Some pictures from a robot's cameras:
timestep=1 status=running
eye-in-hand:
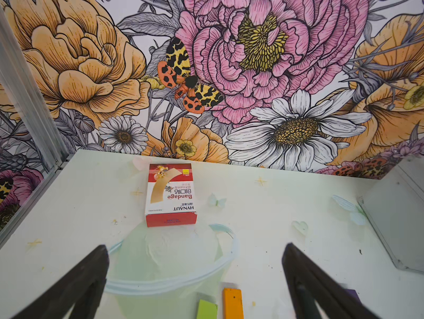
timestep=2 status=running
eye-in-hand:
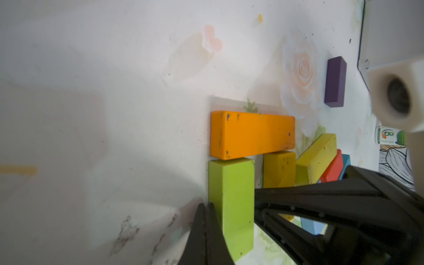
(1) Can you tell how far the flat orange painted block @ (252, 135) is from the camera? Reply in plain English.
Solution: I'd estimate 10.3 cm.
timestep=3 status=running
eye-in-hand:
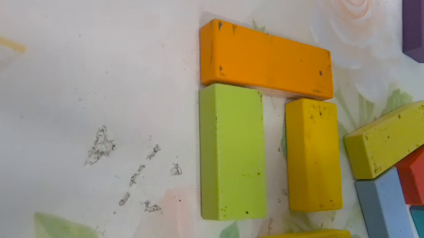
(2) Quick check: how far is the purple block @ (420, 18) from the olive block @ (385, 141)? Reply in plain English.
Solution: Approximately 11.4 cm.
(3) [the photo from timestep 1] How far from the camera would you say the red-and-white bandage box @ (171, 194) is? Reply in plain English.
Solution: Depth: 38.1 cm.
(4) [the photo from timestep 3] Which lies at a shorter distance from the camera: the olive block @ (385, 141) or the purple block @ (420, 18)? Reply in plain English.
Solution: The olive block is closer to the camera.
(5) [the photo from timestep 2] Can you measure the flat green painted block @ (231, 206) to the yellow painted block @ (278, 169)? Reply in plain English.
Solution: They're about 5.5 cm apart.
